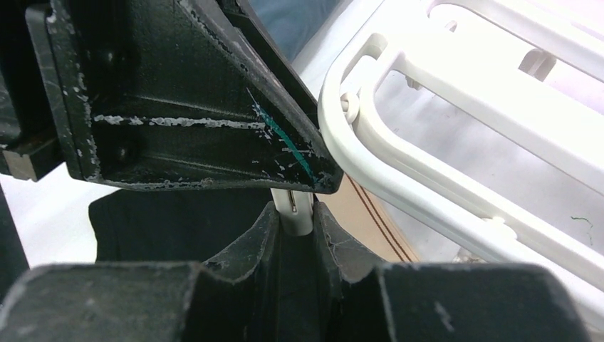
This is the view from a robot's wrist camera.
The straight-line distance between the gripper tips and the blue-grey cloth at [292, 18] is 186 millimeters.
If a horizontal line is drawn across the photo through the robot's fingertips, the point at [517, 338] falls below it.
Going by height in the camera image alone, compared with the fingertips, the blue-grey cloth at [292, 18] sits higher.
